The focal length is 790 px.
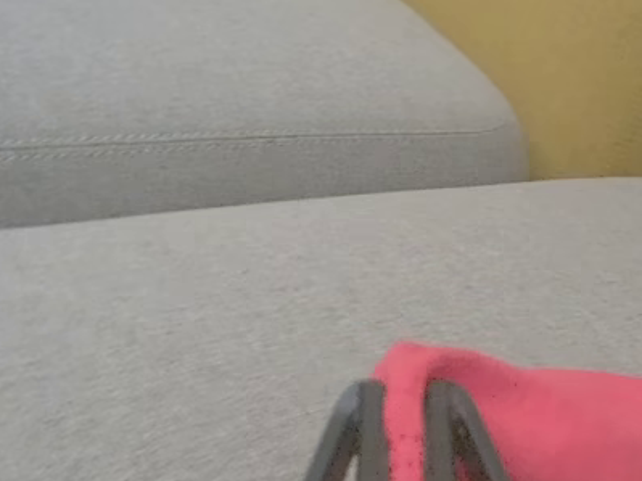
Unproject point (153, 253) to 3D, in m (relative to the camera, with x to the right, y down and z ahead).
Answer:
(-0.065, 0.006, 0.321)

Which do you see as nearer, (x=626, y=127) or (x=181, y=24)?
(x=181, y=24)

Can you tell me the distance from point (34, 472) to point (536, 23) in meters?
0.602

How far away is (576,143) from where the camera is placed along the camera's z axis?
671mm

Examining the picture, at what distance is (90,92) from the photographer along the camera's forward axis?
1.565 ft

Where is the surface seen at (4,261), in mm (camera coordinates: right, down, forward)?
(-114, 8, 299)

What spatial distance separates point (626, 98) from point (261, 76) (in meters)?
0.302

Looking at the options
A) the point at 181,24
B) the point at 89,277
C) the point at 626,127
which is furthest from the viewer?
the point at 626,127

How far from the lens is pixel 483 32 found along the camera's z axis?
74.7 cm

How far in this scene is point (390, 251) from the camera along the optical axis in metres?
0.353

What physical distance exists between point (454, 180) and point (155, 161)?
9.15 inches

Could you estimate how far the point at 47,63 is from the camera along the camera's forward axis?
481mm

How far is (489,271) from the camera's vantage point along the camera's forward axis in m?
0.354

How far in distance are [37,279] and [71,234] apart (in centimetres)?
4.1

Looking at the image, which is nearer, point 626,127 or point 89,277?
point 89,277

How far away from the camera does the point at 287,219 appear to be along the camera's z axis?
0.374 metres

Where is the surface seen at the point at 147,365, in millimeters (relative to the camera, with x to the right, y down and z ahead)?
(-55, 40, 253)

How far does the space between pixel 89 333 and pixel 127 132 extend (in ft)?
0.759

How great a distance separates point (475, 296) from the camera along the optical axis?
32.8 centimetres

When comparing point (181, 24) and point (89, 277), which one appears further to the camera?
point (181, 24)

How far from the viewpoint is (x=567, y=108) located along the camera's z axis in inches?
26.45

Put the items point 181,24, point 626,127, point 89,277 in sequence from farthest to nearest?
1. point 626,127
2. point 181,24
3. point 89,277

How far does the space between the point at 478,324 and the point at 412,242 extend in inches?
2.76
